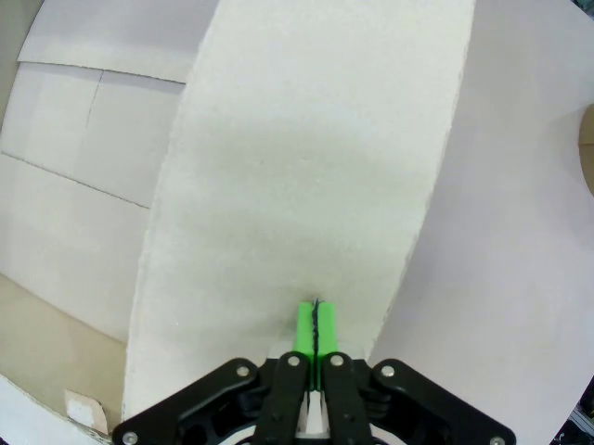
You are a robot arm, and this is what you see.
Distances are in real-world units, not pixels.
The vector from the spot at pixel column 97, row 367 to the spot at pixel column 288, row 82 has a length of 24.2 cm.
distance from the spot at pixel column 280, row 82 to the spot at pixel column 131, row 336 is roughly 13.8 cm
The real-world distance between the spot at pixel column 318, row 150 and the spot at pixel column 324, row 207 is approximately 2.3 cm.
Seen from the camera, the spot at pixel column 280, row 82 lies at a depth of 12.7 cm.
